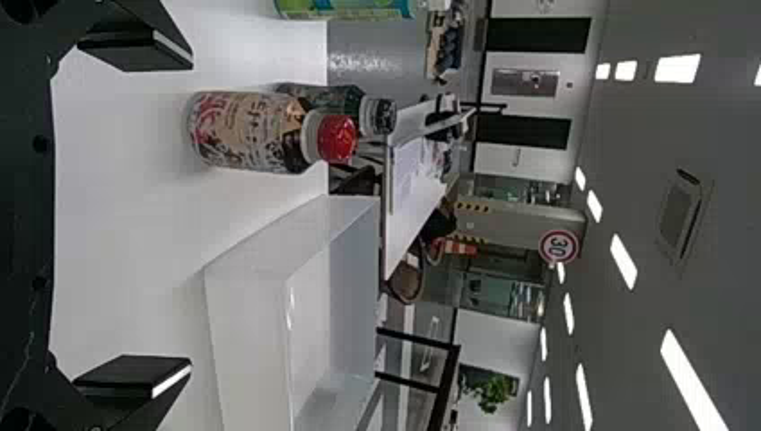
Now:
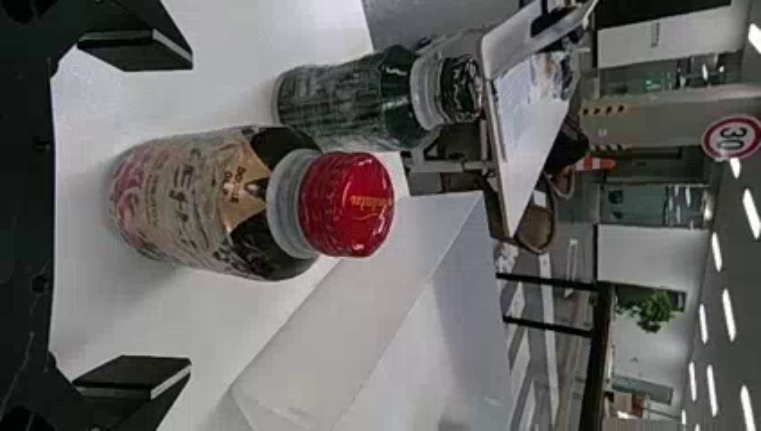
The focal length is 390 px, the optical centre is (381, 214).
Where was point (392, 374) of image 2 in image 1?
[291, 325]
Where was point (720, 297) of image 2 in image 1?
[543, 384]
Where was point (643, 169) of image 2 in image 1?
[498, 264]
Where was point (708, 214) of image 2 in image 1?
[540, 311]
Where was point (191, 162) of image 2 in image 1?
[263, 100]
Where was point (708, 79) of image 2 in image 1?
[549, 202]
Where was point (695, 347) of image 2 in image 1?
[521, 429]
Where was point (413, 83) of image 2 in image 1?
[361, 107]
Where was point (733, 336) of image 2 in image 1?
[548, 419]
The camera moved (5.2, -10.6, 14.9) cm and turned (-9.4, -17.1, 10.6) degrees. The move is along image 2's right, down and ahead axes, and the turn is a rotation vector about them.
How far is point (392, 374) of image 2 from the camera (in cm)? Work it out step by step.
In image 1: (291, 325)
Lens distortion: small
Corrected for the turn = (291, 325) rotated by (9.4, 17.1, -10.6) degrees = (425, 260)
Disparity in y = 260 - 374 = -114 px
Pixels from centre = 260 - 214 = 46 px
Depth = (focal length * move down - pixels from centre * move ahead) / disparity = (390 * (-10.6) - 46 * 14.9) / (-114) = (-4134 - 685.4) / (-114) = -4819.4 / (-114) = 42.3 cm
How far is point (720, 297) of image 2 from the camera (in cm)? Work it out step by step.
In image 1: (543, 384)
Lens distortion: small
Corrected for the turn = (543, 384) rotated by (9.4, 17.1, -10.6) degrees = (718, 290)
Disparity in y = 290 - 297 = -7 px, too small to triangulate
Depth: about 824.2 cm
